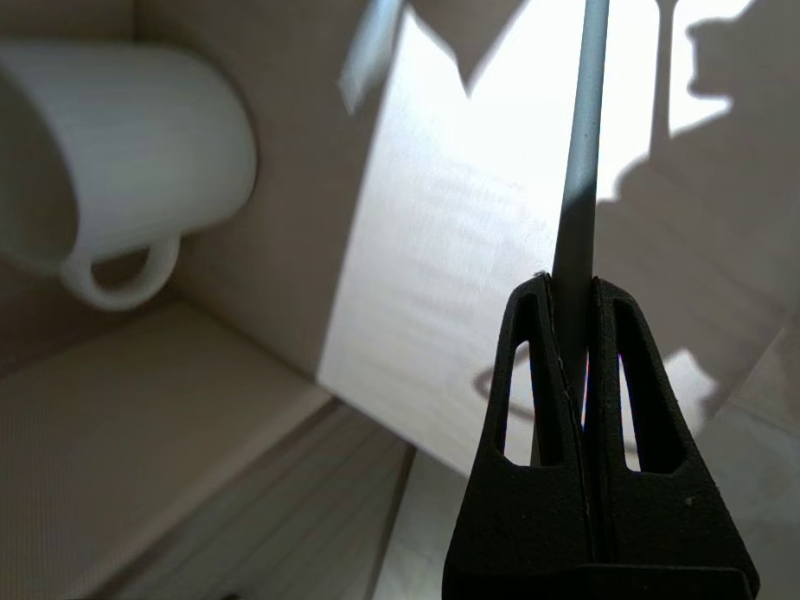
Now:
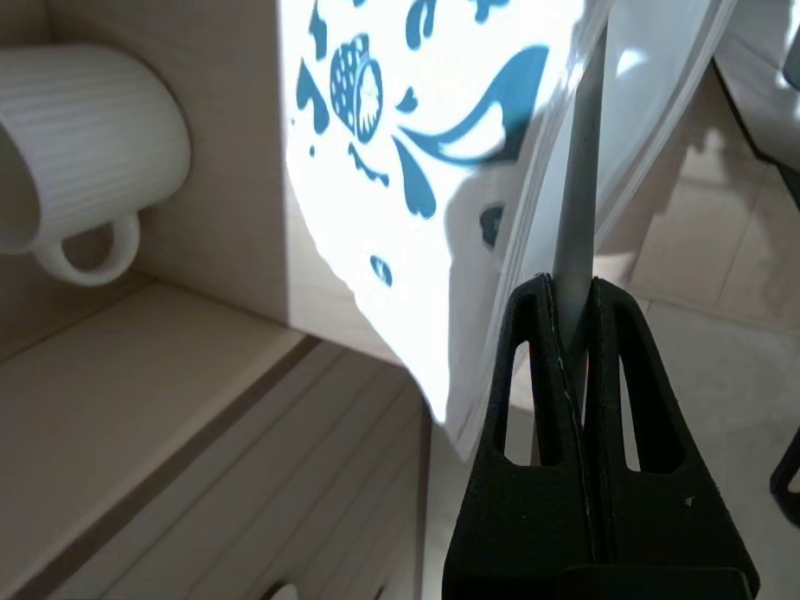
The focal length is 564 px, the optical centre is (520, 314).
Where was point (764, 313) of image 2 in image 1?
[782, 412]
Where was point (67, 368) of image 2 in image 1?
[65, 396]
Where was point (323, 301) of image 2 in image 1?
[358, 365]
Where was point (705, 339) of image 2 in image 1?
[716, 424]
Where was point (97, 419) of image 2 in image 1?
[86, 471]
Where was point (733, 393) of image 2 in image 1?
[733, 484]
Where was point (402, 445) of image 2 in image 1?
[384, 465]
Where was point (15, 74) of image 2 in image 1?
[86, 81]
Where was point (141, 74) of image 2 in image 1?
[221, 93]
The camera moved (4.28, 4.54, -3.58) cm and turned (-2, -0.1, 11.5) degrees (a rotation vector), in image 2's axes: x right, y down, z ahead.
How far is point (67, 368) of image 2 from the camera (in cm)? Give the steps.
Same point in image 1: (65, 396)
Lens distortion: small
With the camera's turn undone = (65, 396) rotated by (2, 0.1, -11.5) degrees = (93, 464)
Shift in y = 464 - 368 = 96 px
Pixels from centre = 464 - 314 = 150 px
Depth = (focal length · move down - pixels from centre · move ahead) / shift = (564 · 4.54 - 150 · (-3.58)) / 96 = (2560.56 - (-537)) / 96 = 3097.56 / 96 = 32.3 cm
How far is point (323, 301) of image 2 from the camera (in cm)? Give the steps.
Same point in image 1: (358, 365)
Lens distortion: small
With the camera's turn undone = (358, 365) rotated by (2, 0.1, -11.5) degrees = (371, 376)
Shift in y = 376 - 301 = 75 px
Pixels from centre = 376 - 314 = 62 px
Depth = (focal length · move down - pixels from centre · move ahead) / shift = (564 · 4.54 - 62 · (-3.58)) / 75 = (2560.56 - (-221.96)) / 75 = 2782.52 / 75 = 37.1 cm
